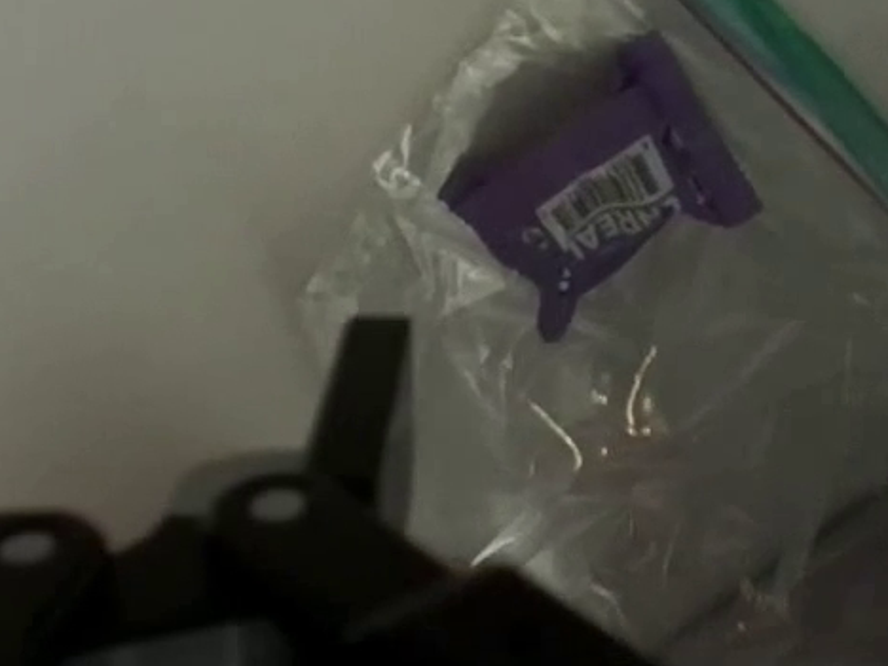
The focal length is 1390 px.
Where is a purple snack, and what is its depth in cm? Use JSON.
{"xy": [564, 209], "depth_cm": 30.7}
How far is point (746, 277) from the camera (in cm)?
34.5
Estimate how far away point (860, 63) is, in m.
0.33
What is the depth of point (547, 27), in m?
0.31
